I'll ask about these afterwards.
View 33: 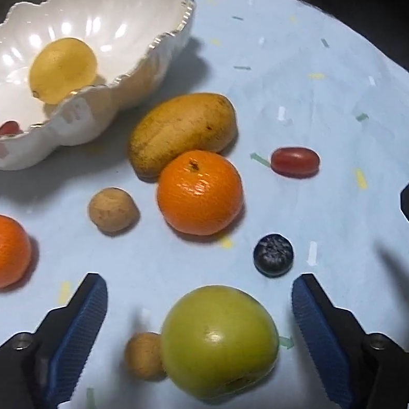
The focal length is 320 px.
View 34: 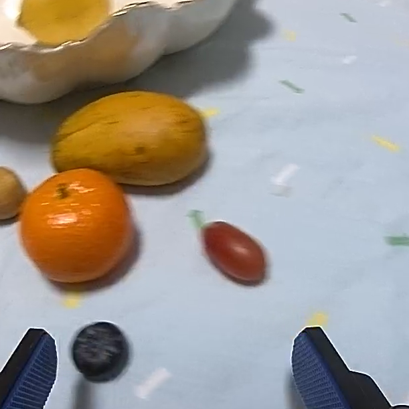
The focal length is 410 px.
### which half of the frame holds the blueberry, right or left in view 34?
left

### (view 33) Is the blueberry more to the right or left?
right

